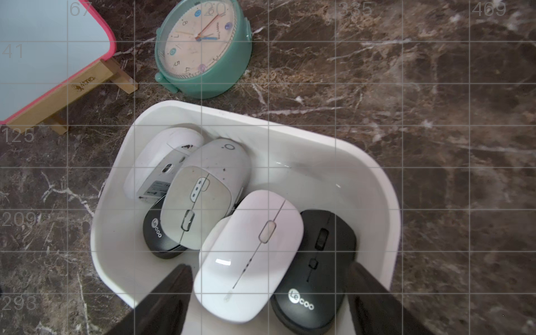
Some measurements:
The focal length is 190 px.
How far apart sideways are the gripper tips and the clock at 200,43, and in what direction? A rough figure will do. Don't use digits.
eighty-three millimetres left
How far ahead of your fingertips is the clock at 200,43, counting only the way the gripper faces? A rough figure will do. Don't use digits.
two hundred six millimetres
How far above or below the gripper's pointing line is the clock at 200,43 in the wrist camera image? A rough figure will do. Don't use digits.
one hundred twelve millimetres up
